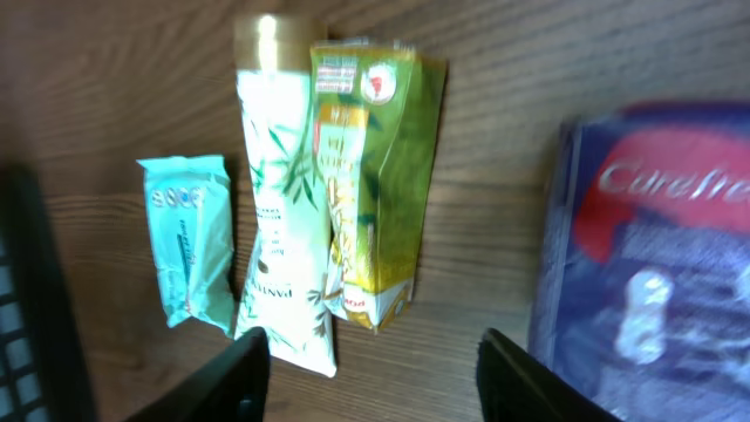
Operator: I'm curious how long the packet @ 189,211 is. [millimeters] Digits only.
Robot: 109
